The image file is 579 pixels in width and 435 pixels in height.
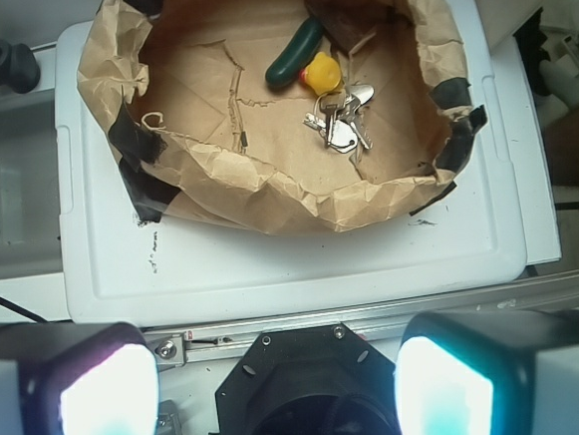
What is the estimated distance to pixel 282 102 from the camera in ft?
0.940

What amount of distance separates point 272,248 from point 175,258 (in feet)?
0.269

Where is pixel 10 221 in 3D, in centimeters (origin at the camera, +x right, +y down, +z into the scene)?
(-26.7, 0.4, 28.4)

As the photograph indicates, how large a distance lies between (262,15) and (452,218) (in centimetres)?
24.3

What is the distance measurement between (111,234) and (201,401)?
16.1 centimetres

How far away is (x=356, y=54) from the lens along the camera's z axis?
0.950ft

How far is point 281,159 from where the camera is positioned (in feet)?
0.924

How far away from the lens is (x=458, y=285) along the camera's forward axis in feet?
0.913

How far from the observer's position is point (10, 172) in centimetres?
28.9

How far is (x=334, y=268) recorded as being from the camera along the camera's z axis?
10.82 inches

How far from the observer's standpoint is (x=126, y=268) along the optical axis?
268 millimetres

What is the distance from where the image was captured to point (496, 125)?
29.1 cm

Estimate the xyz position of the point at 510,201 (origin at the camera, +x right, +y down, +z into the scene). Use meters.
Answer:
(0.191, -0.014, 0.286)

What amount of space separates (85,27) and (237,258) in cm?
26.3
